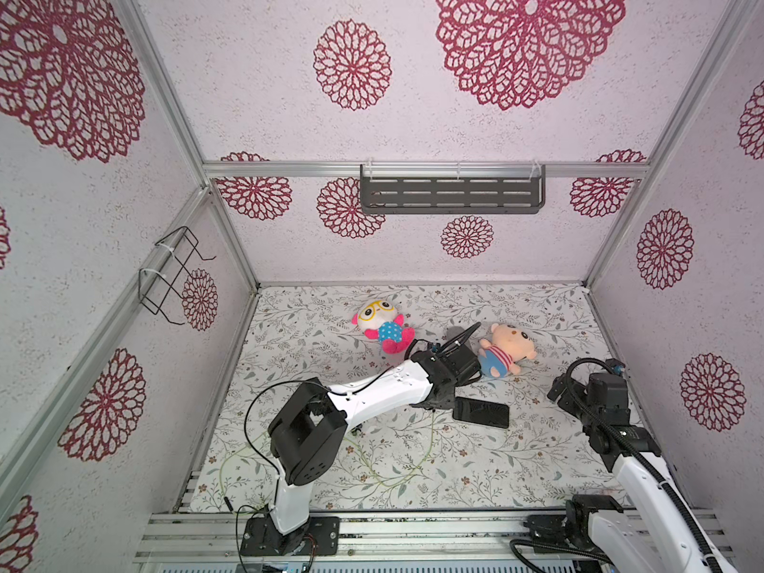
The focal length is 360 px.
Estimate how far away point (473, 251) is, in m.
1.196
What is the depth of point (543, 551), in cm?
73.5
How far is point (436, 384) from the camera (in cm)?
60.2
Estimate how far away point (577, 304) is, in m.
1.177
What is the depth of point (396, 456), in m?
0.863
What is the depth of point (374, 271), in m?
1.250
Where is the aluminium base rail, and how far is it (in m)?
(395, 538), 0.766 m
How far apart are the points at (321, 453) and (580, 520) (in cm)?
52.1
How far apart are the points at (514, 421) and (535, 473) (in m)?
0.130
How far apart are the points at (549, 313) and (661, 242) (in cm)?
35.3
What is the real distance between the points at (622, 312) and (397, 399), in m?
0.896
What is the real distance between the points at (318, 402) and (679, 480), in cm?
92.2
